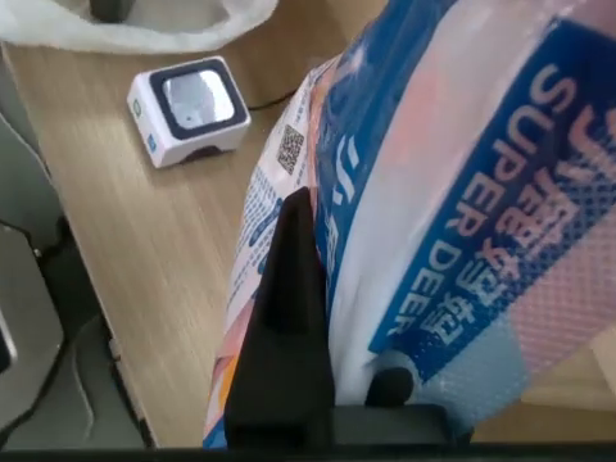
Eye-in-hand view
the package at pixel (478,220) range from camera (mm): 53
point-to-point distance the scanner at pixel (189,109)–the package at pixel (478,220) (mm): 442
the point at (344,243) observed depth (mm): 72
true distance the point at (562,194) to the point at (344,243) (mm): 33
